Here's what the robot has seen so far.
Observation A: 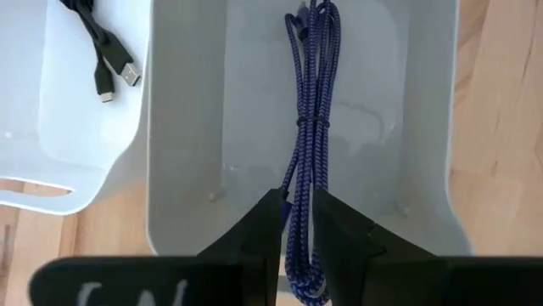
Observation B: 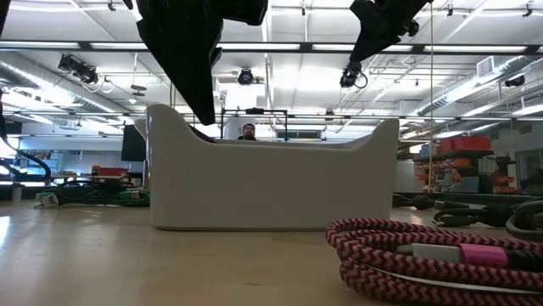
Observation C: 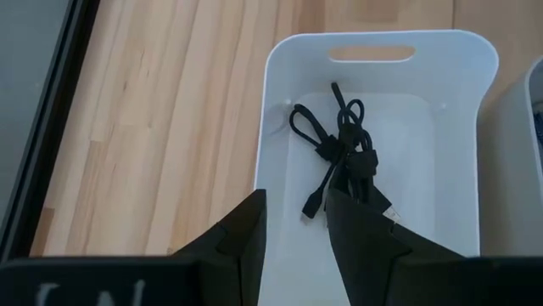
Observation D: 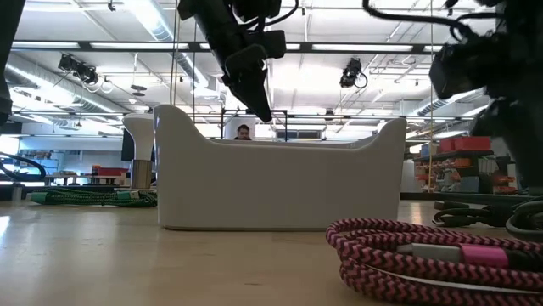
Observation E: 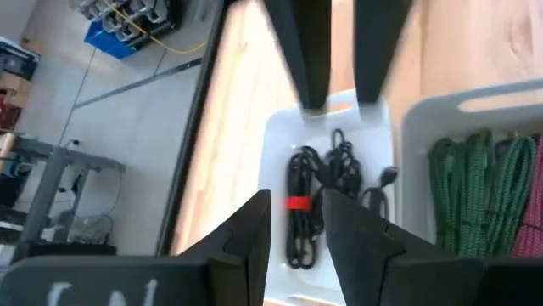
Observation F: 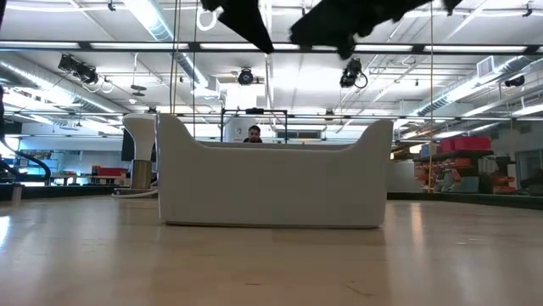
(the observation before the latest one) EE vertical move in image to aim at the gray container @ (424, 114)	up
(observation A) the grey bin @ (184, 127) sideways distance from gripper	2 inches to the left
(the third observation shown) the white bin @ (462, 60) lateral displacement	4 inches to the right
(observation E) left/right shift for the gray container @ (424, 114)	4 inches to the right
